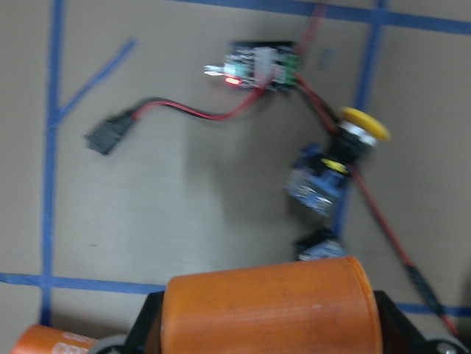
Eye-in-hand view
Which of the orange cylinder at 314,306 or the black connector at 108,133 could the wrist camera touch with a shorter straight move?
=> the orange cylinder
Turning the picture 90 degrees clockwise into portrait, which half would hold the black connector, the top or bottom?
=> top
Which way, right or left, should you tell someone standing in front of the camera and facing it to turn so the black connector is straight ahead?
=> right
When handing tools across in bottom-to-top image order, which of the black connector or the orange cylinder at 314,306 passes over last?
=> the black connector
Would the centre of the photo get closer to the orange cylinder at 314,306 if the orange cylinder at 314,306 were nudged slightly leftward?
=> yes
